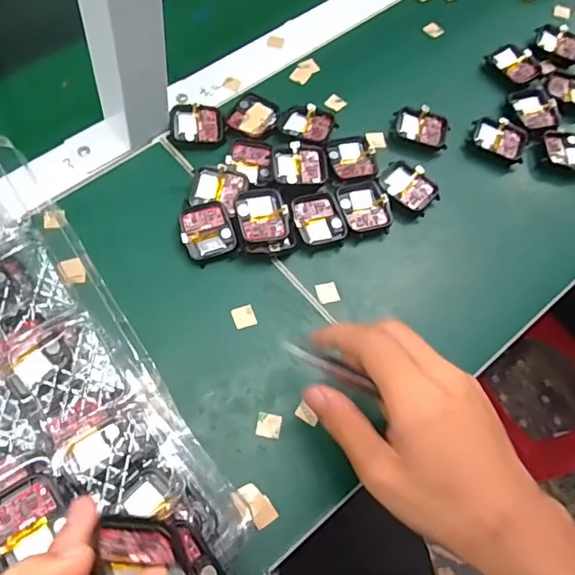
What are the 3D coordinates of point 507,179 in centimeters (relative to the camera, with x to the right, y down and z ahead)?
(18.2, -9.0, 46.4)

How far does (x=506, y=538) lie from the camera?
0.258 metres

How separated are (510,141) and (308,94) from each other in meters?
0.176

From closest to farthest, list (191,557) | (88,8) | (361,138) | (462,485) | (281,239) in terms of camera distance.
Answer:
(191,557) → (462,485) → (88,8) → (281,239) → (361,138)

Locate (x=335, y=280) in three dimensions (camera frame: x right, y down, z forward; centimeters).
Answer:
(3.3, -0.5, 38.6)

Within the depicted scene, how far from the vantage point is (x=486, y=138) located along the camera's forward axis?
461 mm

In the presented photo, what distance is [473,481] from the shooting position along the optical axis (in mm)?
258

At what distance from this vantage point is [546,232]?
47.7 centimetres

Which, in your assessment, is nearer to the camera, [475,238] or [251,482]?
[251,482]

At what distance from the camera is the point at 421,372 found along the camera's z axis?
0.273 metres

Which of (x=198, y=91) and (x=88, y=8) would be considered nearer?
(x=88, y=8)

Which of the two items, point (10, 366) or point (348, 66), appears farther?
point (348, 66)

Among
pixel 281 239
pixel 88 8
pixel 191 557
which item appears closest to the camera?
pixel 191 557

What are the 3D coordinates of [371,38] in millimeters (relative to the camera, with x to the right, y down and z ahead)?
(76, -236, 508)

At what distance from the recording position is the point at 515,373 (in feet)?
3.978

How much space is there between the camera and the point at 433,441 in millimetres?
260

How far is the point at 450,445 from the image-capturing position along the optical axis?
0.259 meters

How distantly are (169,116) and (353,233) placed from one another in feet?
0.583

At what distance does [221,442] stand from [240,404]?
2.8cm

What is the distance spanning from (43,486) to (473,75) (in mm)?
484

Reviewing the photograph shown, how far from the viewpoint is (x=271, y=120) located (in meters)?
0.429

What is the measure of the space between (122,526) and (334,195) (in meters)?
0.289

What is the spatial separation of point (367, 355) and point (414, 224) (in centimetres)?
17.9
